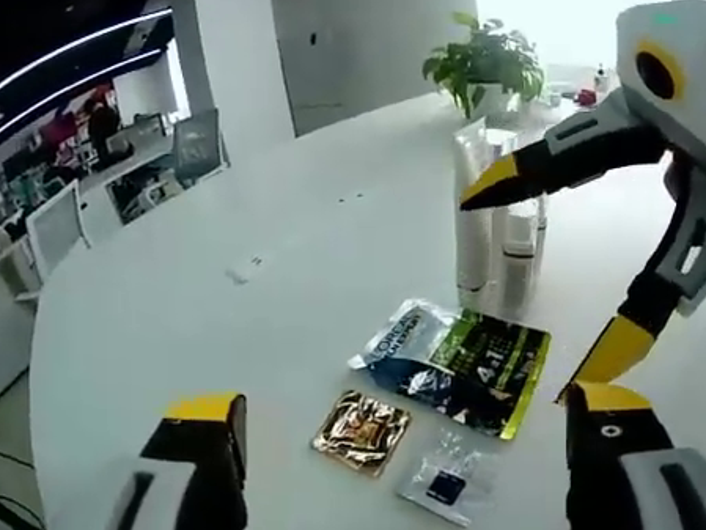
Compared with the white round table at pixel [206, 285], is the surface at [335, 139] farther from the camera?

yes

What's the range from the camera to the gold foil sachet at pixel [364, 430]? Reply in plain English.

Estimated at 24.7 cm.

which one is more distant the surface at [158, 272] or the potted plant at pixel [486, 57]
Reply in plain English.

The potted plant at pixel [486, 57] lies farther out.

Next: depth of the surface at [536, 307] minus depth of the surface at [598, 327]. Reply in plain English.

The surface at [536, 307] is farther by 4.6 cm.

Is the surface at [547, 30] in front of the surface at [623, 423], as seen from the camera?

no

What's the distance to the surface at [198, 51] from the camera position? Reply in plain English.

About 210.5 cm from the camera.

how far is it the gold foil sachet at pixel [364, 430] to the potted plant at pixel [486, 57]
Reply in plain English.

96.2 cm

